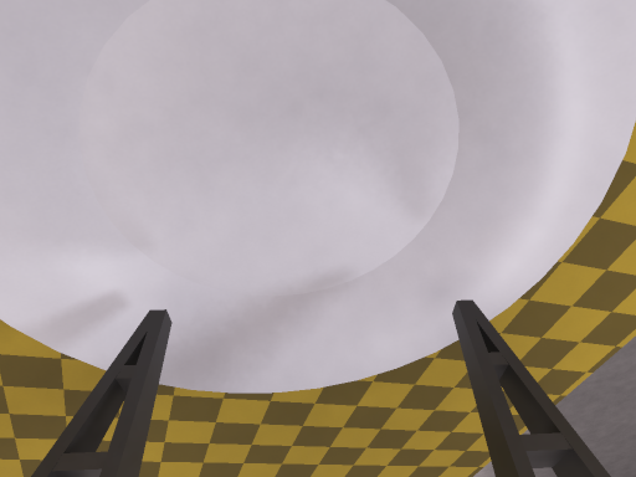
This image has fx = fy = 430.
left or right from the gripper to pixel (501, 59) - right
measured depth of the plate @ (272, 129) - 98 millimeters
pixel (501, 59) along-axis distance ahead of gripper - 23 millimeters
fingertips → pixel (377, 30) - 66 millimeters
